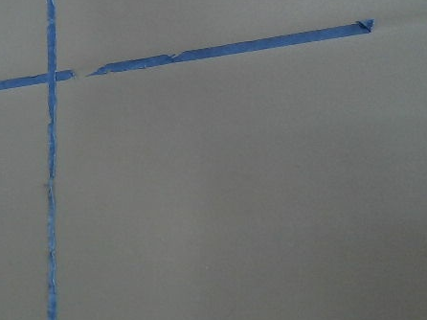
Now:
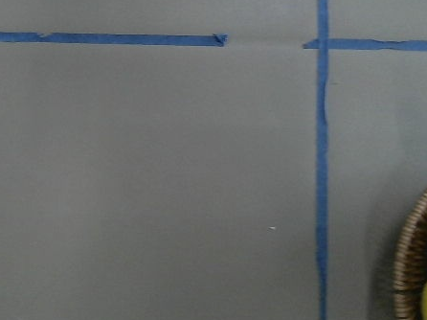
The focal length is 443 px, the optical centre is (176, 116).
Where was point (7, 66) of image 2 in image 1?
[144, 93]
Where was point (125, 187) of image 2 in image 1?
[290, 199]
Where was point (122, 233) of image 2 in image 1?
[295, 248]
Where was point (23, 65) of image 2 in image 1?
[160, 89]
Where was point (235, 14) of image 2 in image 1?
out of view
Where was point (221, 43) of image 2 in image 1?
[368, 29]
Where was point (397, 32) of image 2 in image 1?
out of view
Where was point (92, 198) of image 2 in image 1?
[256, 215]
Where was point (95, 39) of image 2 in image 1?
[228, 50]
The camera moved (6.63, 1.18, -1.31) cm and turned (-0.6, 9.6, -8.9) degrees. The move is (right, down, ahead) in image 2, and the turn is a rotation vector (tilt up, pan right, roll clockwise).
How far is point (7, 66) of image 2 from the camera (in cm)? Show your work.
Match in image 1: (144, 93)
Lens distortion: small
Corrected for the turn = (144, 93) rotated by (0.6, -9.6, 8.9) degrees = (72, 77)
Disparity in x = 72 − 7 = 65 px
Pixels from centre = 72 − 176 = -104 px
Depth = (focal length × move right − pixels from centre × move ahead) / disparity = (443 × 6.63 − (-104) × (-1.31)) / 65 = (2937.09 − 136.24) / 65 = 2800.85 / 65 = 43.1 cm
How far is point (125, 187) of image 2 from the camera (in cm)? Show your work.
Match in image 1: (290, 199)
Lens distortion: small
Corrected for the turn = (290, 199) rotated by (0.6, -9.6, 8.9) degrees = (200, 203)
Disparity in x = 200 − 125 = 75 px
Pixels from centre = 200 − 176 = 24 px
Depth = (focal length × move right − pixels from centre × move ahead) / disparity = (443 × 6.63 − 24 × (-1.31)) / 75 = (2937.09 − (-31.44)) / 75 = 2968.53 / 75 = 39.6 cm
